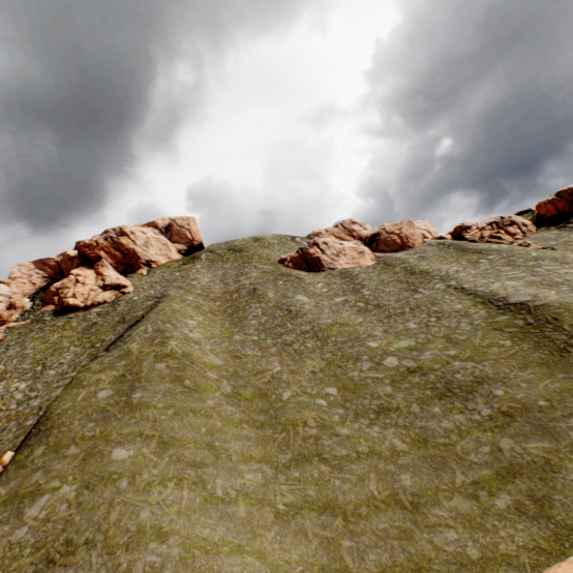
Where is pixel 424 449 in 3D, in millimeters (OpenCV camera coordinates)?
(7717, 9090, 19023)

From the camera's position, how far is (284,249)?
73988 mm

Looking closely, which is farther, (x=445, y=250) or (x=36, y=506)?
(x=445, y=250)

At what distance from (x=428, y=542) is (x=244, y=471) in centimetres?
931

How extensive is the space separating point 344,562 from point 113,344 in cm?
2983

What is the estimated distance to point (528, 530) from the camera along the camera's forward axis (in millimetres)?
13924

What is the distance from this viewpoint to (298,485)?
704 inches

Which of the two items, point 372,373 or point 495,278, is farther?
point 495,278

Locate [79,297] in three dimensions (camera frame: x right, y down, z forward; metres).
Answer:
(-35.62, 1.81, 56.36)

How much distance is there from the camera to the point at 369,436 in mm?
20736

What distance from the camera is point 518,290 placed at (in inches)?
1217

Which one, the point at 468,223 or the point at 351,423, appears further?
the point at 468,223

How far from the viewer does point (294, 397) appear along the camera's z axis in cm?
2554

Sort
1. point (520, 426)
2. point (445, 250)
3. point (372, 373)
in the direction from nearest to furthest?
point (520, 426)
point (372, 373)
point (445, 250)

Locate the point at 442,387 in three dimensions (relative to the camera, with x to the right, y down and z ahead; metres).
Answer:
(10.68, 6.89, 23.19)

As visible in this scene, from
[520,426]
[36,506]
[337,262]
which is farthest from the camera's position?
[337,262]

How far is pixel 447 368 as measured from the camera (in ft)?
81.3

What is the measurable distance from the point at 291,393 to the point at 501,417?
13.7 meters

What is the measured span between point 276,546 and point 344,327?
22.4 metres

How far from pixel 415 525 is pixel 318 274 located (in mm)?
41147

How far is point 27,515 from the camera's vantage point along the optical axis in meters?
15.7

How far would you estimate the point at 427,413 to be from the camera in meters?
21.5

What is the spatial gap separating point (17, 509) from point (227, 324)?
82.7 feet
